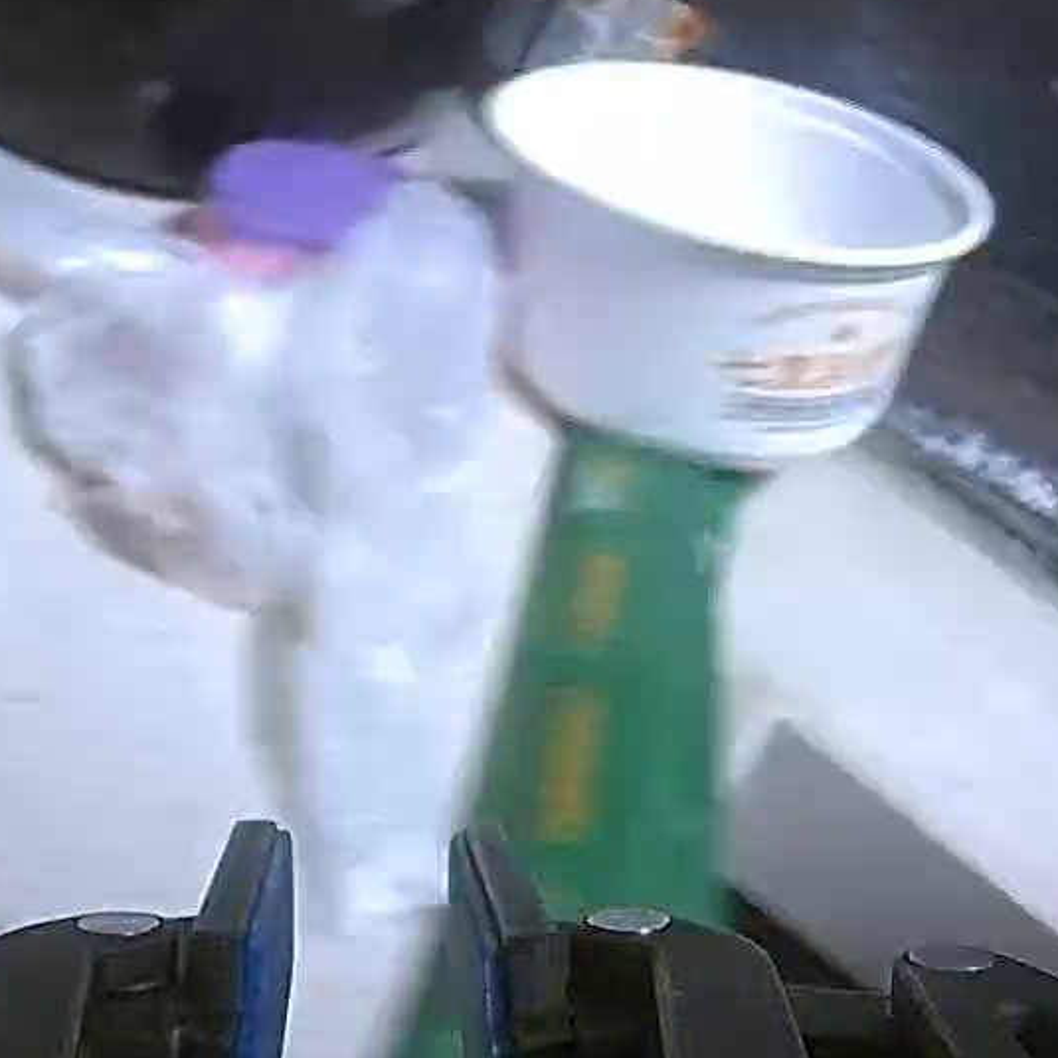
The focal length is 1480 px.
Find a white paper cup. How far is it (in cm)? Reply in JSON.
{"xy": [734, 252], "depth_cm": 35.4}
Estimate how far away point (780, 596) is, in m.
0.40
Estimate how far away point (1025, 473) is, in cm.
45.7
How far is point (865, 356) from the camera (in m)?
0.39
